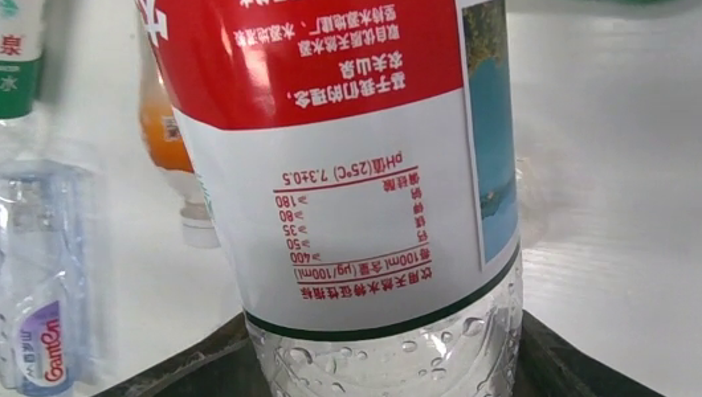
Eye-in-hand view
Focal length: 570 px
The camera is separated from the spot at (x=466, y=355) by 0.10 meters.
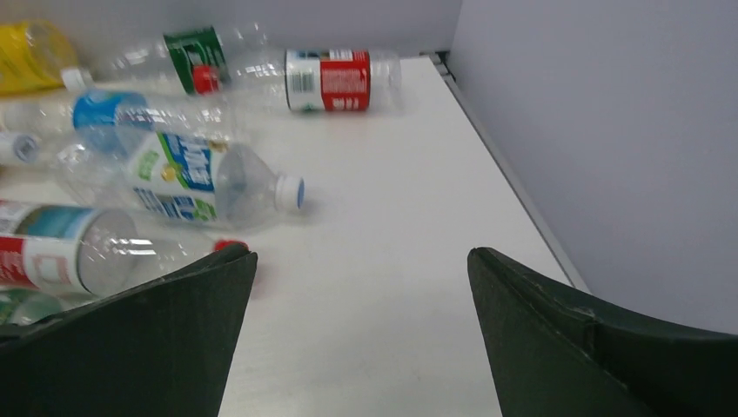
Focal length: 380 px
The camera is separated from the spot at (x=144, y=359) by 0.08 meters.
